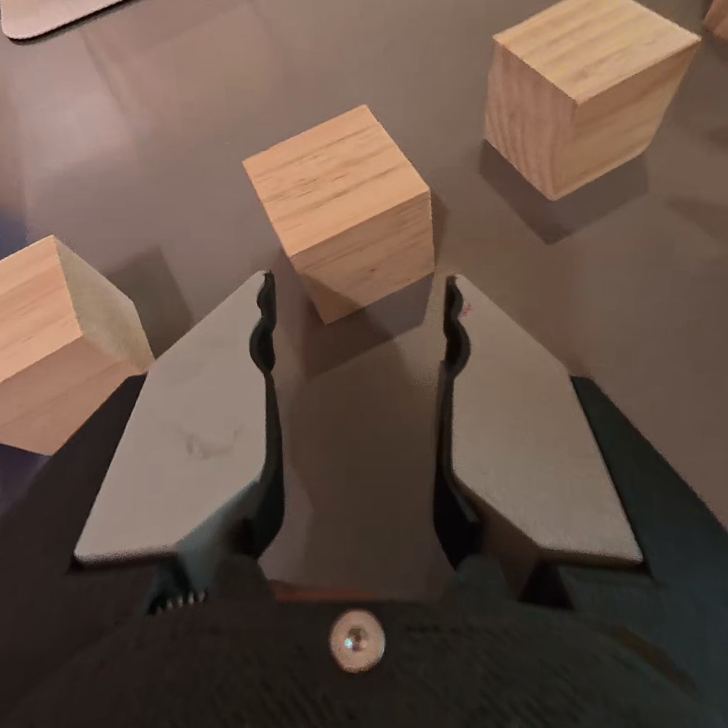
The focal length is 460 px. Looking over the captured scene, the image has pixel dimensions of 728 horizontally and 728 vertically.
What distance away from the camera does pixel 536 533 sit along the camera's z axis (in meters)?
0.067

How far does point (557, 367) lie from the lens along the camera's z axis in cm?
9.6

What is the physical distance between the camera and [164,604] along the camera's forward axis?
0.211 feet

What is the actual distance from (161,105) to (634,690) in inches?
12.58

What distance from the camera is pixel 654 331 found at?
16.6cm

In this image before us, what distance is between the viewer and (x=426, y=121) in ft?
0.728

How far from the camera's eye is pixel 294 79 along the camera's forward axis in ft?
0.820

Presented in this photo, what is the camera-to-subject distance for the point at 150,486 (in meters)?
0.073

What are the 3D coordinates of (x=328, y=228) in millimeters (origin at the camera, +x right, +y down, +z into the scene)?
(-11, -45, 144)

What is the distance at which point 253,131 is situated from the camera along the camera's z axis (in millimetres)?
239

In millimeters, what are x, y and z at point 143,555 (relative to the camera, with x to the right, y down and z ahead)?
(-29, 25, 65)

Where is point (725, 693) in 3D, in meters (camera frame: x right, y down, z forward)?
(0.039, 0.034, 0.054)

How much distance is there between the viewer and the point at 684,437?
0.500ft
